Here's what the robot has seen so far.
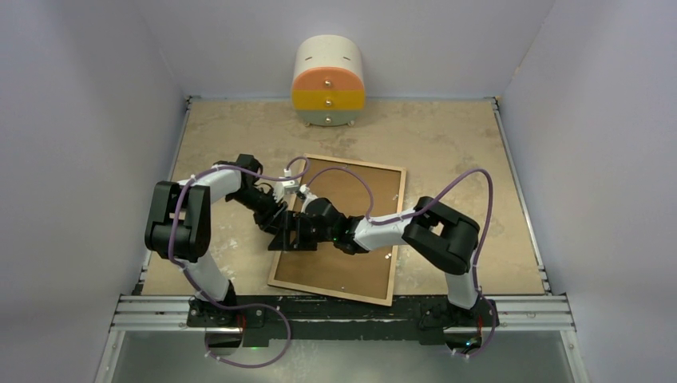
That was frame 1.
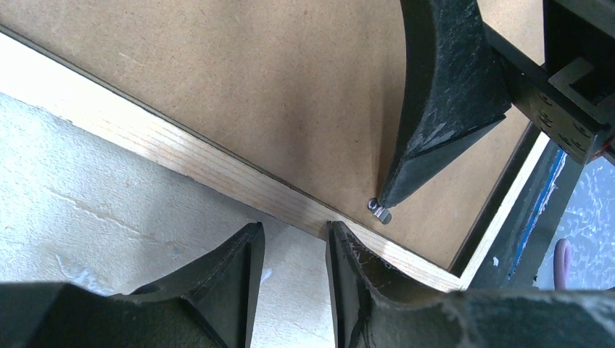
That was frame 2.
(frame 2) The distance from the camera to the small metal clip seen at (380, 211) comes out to 18 cm.
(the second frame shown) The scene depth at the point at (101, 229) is 12 cm.
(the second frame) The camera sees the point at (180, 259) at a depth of 14 cm.
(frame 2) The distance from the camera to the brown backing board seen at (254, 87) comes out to 13 cm.
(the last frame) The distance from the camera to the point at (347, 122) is 15 cm.
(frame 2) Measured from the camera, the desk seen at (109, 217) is 12 cm away.
